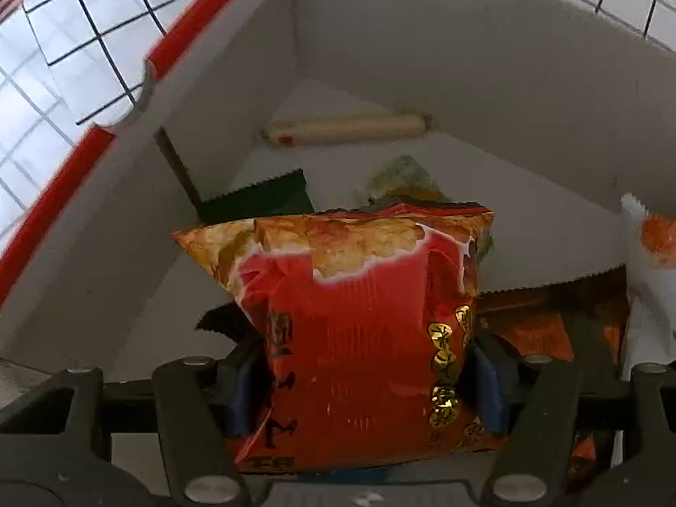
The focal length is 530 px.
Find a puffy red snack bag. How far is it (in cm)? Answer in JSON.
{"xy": [366, 339], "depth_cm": 11.4}
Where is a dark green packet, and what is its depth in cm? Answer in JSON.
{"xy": [261, 199], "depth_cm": 24.2}
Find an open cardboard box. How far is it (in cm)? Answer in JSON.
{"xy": [513, 38], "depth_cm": 20.3}
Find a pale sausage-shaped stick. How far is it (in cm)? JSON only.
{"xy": [348, 129], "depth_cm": 26.5}
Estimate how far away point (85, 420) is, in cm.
7.1
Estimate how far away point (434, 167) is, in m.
0.266
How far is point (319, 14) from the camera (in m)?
0.239
